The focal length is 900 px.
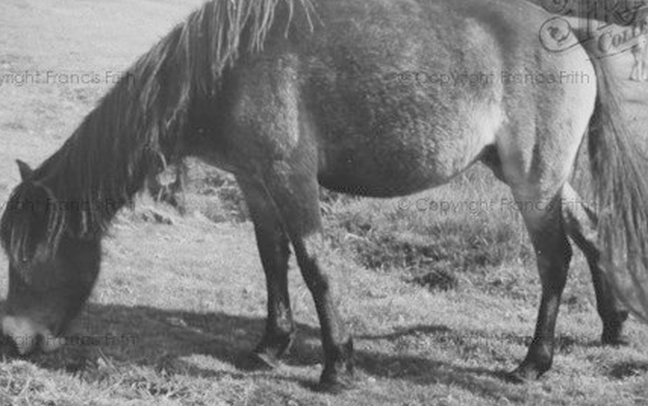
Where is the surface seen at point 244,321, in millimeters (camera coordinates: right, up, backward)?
(-620, -927, -6986)

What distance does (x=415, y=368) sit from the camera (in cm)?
626

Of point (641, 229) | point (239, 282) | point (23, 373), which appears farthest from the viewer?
point (239, 282)

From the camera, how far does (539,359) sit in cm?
616

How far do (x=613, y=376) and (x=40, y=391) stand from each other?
3.86 meters

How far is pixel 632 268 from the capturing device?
6.45 m

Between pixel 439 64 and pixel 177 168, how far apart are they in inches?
72.4

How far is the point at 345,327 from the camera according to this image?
19.2 ft

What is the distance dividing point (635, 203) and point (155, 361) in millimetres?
3535

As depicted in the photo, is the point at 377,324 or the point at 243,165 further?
the point at 377,324

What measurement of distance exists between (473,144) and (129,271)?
3.43m

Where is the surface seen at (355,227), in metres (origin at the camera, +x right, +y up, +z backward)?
(0.34, -0.27, -9.77)

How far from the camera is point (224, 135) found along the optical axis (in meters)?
5.52

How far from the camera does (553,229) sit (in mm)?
6168

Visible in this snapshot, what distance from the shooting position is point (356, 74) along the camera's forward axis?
5621mm

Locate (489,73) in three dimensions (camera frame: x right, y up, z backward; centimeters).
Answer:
(108, 84, -589)

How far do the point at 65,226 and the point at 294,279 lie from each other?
309cm

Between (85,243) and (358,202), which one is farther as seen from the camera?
(358,202)

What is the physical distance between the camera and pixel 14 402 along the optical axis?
4.97m

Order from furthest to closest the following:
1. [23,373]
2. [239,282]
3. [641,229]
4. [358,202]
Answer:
[358,202] > [239,282] > [641,229] > [23,373]

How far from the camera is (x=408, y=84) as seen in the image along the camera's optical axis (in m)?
5.70

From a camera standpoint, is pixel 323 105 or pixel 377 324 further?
pixel 377 324

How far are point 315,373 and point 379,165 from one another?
4.75ft
